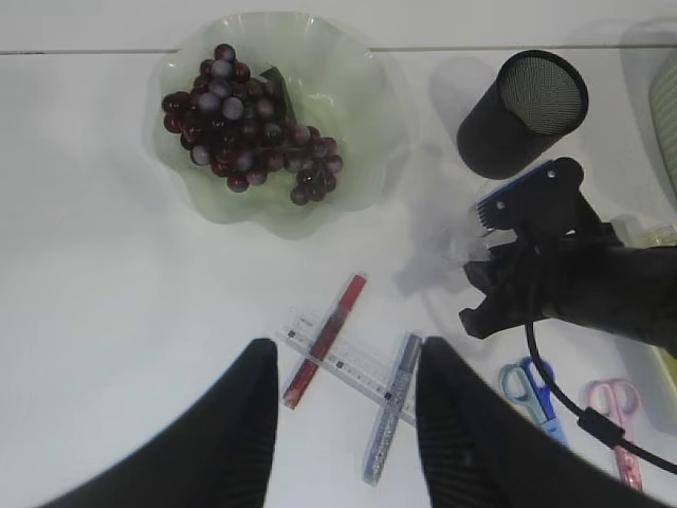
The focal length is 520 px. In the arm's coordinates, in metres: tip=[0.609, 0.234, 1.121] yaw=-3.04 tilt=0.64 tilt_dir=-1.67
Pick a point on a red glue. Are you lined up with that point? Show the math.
Red glue: at (327, 338)
Spot straight below the gripper: (282, 374)
Offset right in the image ~ 0.038 m
Offset up in the image ~ 0.032 m
Image right, in the arm's axes = (cos(yaw), sin(yaw)) = (cos(-3.04), sin(-3.04)) = (-0.995, -0.101)
Image up, in the arm's axes = (-sin(yaw), cos(yaw)) = (0.101, -0.995)
Move = offset right * image right + offset up * image up = 0.038 * (-0.995, -0.101) + 0.032 * (0.101, -0.995) = (-0.035, -0.036) m
Target = tip + move = (0.609, 0.234) + (-0.035, -0.036) = (0.574, 0.198) m
Distance to move = sqrt((-0.035)**2 + (-0.036)**2) = 0.050 m
Lined up (within 0.02 m)? 0.050 >= 0.02, so no
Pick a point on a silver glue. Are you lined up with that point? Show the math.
Silver glue: at (387, 417)
Spot straight below the gripper: (282, 374)
Offset right in the image ~ 0.093 m
Offset up in the image ~ -0.035 m
Image right, in the arm's axes = (cos(yaw), sin(yaw)) = (cos(-3.04), sin(-3.04)) = (-0.995, -0.101)
Image up, in the arm's axes = (-sin(yaw), cos(yaw)) = (0.101, -0.995)
Move = offset right * image right + offset up * image up = 0.093 * (-0.995, -0.101) + (-0.035) * (0.101, -0.995) = (-0.096, 0.025) m
Target = tip + move = (0.609, 0.234) + (-0.096, 0.025) = (0.513, 0.259) m
Distance to move = sqrt((-0.096)**2 + 0.025**2) = 0.099 m
Lined up (within 0.02 m)? 0.099 >= 0.02, so no
